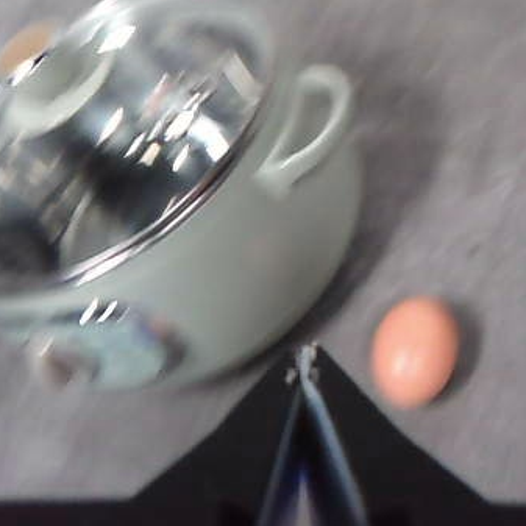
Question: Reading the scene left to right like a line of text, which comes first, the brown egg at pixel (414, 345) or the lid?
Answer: The lid.

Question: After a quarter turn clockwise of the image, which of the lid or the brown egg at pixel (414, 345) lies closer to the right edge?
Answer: The lid.

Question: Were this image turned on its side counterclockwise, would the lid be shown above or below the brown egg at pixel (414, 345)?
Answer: Below.

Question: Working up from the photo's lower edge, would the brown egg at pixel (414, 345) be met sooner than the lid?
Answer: Yes.

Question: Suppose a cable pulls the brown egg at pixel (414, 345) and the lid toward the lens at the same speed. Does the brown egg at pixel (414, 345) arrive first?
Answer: Yes.

